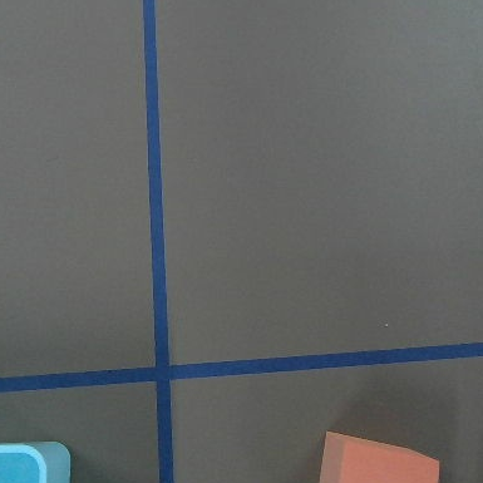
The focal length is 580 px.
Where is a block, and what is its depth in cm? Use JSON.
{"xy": [365, 468], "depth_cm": 35.3}
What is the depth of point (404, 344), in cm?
43.6
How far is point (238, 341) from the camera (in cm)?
43.2
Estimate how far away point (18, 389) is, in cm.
41.8
